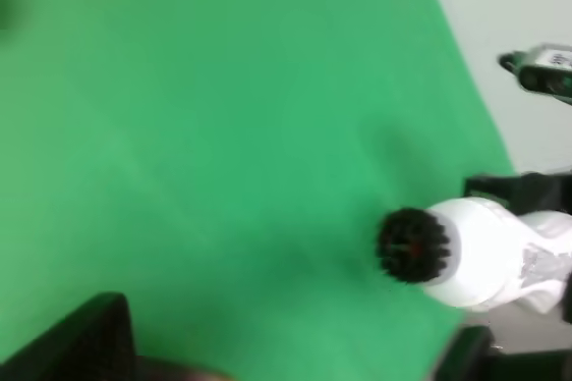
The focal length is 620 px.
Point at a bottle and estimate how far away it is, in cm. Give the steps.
Pixel: (475, 257)
Opposite edges: (475, 310), (494, 202)
Size in pixels = sqrt((494 - 475)^2 + (310 - 202)^2) = 110 px
Real size ≈ 4.2 cm
Distance = focal length * real size / size in pixels = 620 * 4.2 / 110 = 23.7 cm
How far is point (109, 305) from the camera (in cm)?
10.2
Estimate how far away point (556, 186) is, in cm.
33.9
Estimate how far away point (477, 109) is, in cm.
81.5
